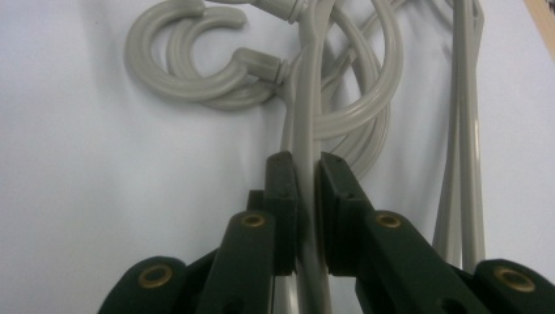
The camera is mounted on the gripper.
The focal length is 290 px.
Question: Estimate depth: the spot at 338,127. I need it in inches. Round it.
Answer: 5 inches

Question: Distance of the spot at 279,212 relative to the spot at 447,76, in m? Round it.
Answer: 0.21 meters

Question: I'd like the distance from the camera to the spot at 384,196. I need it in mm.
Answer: 175 millimeters

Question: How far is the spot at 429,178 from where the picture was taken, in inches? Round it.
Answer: 7 inches

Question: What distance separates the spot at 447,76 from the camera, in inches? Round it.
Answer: 9 inches

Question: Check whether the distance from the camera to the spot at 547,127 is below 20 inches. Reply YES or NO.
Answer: YES

